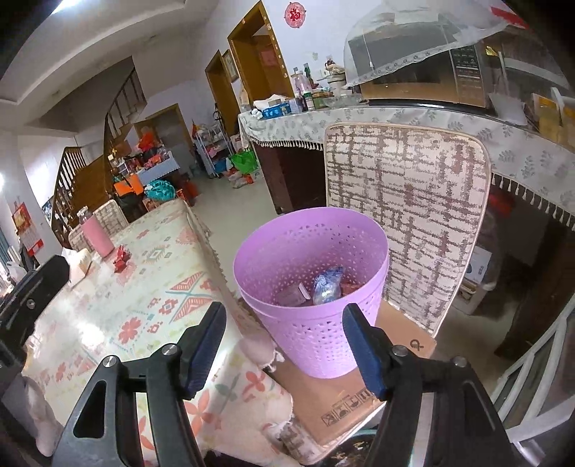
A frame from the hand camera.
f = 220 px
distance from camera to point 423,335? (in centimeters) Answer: It's 36.5 cm away.
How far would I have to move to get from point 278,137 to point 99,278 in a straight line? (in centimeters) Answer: ~124.3 cm
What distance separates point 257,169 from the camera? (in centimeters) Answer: Roughly 313.9 cm from the viewpoint.
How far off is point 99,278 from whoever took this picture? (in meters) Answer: I'd estimate 0.461 m.
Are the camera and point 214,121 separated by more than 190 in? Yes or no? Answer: No.
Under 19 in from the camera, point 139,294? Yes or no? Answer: Yes.
